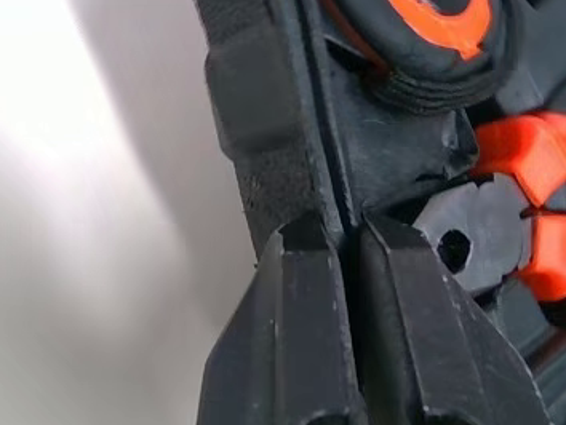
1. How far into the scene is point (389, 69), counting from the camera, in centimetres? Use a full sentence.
Looking through the camera, point (389, 69) is about 10.8 cm away.
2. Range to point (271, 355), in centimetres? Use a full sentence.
The depth of point (271, 355) is 6.6 cm.
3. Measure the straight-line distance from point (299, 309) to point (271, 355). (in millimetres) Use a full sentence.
The straight-line distance between point (299, 309) and point (271, 355) is 6 mm.
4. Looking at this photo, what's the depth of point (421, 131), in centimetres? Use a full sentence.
Point (421, 131) sits 11.8 cm from the camera.
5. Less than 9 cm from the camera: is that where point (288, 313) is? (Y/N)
Y
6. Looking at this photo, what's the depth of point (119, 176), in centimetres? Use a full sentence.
The estimated depth of point (119, 176) from the camera is 13.9 cm.
